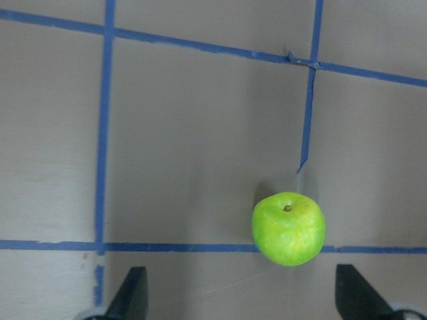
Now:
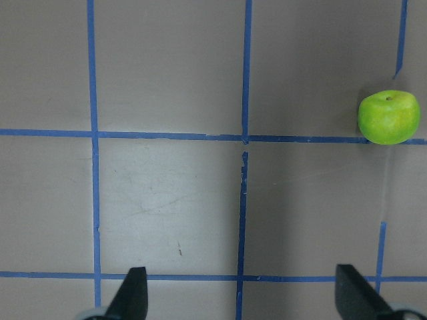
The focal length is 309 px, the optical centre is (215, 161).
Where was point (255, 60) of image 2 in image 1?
[117, 140]
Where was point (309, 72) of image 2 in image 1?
[192, 160]
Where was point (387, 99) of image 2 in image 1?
[285, 208]
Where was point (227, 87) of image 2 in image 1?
[75, 175]
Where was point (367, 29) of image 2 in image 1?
[267, 110]
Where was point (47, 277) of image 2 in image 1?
out of view
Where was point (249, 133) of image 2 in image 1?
[105, 240]
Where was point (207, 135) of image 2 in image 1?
[41, 243]
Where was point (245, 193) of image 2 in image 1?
out of view
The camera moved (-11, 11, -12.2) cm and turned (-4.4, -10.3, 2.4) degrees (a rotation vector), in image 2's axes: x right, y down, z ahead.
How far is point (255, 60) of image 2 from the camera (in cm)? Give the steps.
Same point in image 1: (117, 140)
Lens distortion: small
Corrected for the turn = (117, 140) rotated by (4.4, 10.3, -2.4) degrees = (174, 120)
Disparity in x = 174 − 255 = -81 px
Pixels from centre = 174 − 215 = -41 px
Depth = (focal length × move right − pixels from centre × move ahead) / disparity = (309 × (-11) − (-41) × (-12.2)) / (-81) = (-3399 − 500.2) / (-81) = -3899.2 / (-81) = 48.1 cm
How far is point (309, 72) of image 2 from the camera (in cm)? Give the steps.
Same point in image 1: (192, 160)
Lens distortion: small
Corrected for the turn = (192, 160) rotated by (4.4, 10.3, -2.4) degrees = (247, 136)
Disparity in y = 136 − 72 = 64 px
Pixels from centre = 136 − 161 = -25 px
Depth = (focal length × move down − pixels from centre × move ahead) / disparity = (309 × 11 − (-25) × (-12.2)) / 64 = (3399 − 305) / 64 = 3094 / 64 = 48.3 cm
